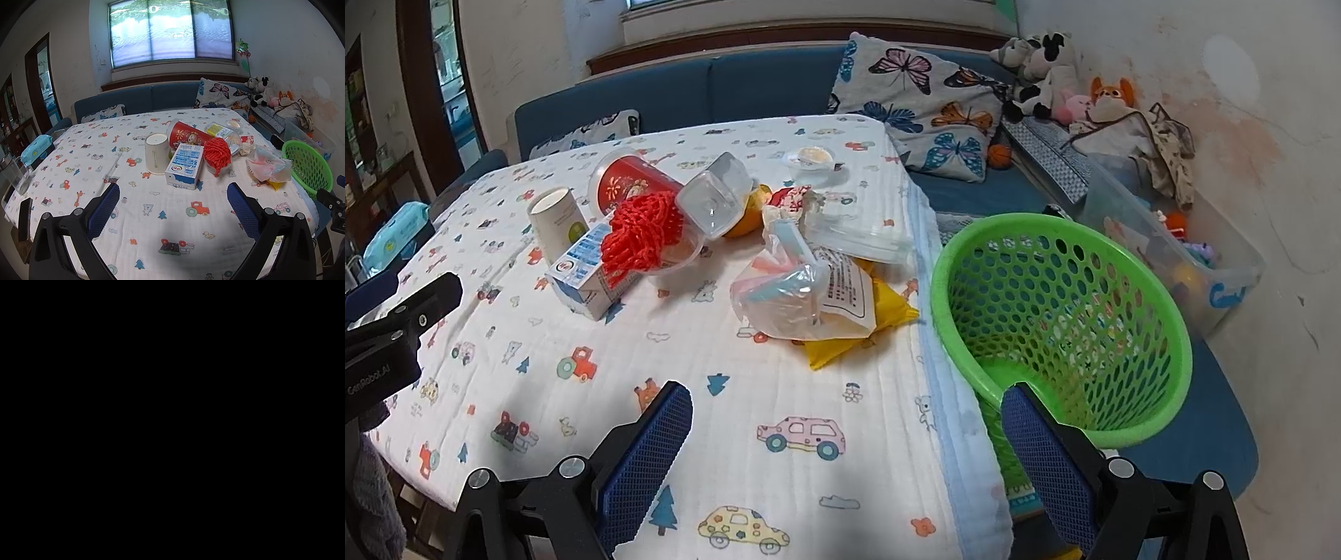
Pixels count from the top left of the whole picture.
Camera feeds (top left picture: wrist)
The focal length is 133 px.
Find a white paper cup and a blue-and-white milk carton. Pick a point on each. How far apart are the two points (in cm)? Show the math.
White paper cup: at (156, 153), depth ≈ 28.4 cm
Blue-and-white milk carton: at (185, 168), depth ≈ 27.0 cm
Offset in the image plane ≈ 6.8 cm
Depth offset = 28.4 - 27.0 = 1.4 cm
Total distance = sqrt(offset in the image plane^2 + depth offset^2) = sqrt(6.8^2 + 1.4^2) = 6.9 cm
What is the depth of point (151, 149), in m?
0.282
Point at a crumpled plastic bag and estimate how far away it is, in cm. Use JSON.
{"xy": [270, 166], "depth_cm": 22.7}
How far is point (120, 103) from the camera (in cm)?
133.4
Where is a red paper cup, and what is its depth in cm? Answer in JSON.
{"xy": [188, 137], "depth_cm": 33.5}
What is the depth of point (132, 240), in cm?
18.0
